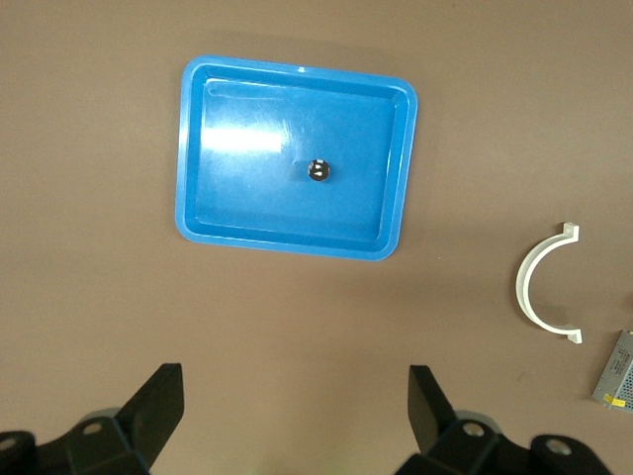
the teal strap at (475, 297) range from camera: Not in view.
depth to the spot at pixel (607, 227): 61 cm.
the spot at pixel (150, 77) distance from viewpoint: 55 cm.
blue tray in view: Y.
